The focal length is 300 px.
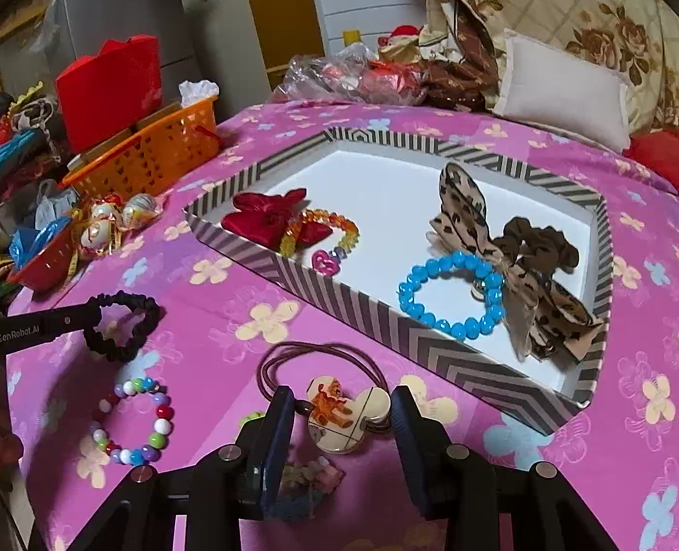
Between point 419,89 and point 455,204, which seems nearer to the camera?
point 455,204

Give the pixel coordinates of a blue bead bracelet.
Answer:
(451, 289)

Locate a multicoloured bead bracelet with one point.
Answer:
[137, 423]

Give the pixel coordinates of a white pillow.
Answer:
(559,92)

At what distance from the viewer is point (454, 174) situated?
0.181m

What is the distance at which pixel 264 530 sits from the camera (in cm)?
9.5

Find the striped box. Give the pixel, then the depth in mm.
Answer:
[382, 323], 143 mm

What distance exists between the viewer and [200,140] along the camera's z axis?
475mm

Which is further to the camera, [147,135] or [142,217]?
[147,135]

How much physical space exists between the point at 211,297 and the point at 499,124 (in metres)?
0.571

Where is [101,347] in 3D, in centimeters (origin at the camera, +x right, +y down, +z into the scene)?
(-18.3, 4.8, 17.5)

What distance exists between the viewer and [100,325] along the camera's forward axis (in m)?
0.217

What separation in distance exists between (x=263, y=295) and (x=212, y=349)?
0.174 ft

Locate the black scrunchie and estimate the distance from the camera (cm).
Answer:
(149, 314), 20.1 cm

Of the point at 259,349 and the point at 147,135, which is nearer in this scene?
the point at 259,349

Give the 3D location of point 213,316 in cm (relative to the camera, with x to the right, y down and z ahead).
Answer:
(-8.9, 2.7, 20.0)

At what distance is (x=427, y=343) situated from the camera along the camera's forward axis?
12.8 cm

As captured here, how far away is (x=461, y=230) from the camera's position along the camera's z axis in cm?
18.7

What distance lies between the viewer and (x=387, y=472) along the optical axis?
11.1cm

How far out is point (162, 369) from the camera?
0.562ft

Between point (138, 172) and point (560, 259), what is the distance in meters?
0.546

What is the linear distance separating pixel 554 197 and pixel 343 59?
0.867 m

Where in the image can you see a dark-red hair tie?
[335, 411]
